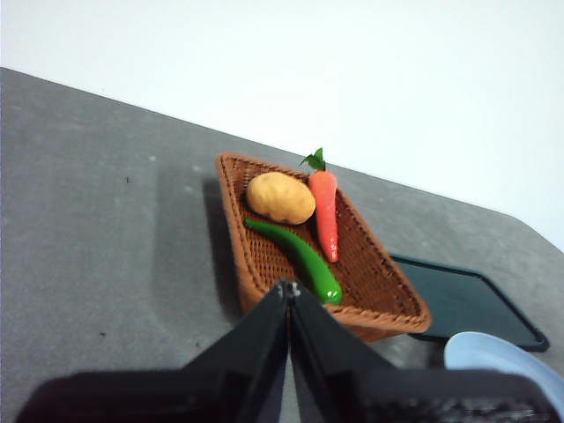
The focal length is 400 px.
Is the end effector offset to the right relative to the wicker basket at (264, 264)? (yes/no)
yes

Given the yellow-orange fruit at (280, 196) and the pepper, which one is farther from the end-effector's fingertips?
the yellow-orange fruit

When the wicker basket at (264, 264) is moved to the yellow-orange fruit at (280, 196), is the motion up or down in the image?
up

